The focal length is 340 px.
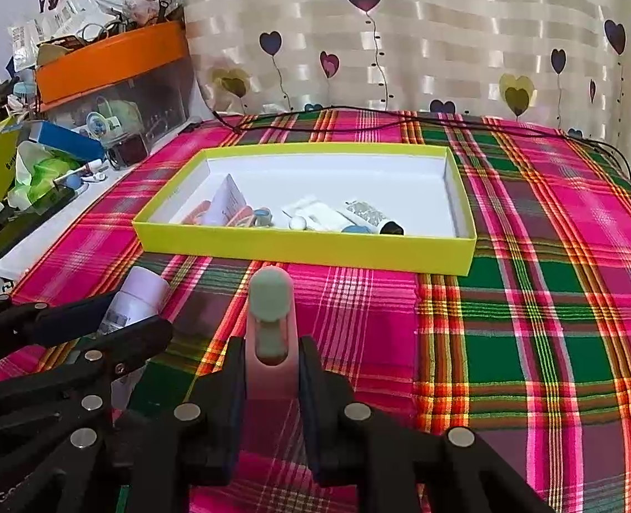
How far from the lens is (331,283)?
24.4cm

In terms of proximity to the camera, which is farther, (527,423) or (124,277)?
(124,277)

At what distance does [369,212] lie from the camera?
0.273 metres

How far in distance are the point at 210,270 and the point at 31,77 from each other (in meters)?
0.874

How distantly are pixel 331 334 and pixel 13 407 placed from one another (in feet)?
0.579

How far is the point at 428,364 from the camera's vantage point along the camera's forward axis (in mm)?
186

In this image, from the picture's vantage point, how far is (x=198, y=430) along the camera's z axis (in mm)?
71

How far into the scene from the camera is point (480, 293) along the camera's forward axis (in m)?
0.223

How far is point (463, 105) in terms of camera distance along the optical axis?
508mm

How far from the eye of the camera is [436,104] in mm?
512

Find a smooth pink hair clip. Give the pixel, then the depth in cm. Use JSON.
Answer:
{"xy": [271, 339], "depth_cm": 11.4}

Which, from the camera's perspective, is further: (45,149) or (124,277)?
(45,149)

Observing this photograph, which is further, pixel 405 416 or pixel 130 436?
pixel 405 416

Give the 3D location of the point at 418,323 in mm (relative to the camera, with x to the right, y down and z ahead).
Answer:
(66, 42, 209)

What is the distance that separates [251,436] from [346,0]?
58.6cm

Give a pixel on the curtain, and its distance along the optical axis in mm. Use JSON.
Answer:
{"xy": [415, 5], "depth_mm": 410}

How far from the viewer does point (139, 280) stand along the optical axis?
155 mm

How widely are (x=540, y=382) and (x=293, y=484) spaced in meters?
0.151

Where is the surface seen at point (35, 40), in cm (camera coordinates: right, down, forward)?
(-51.9, -42.4, 38.7)
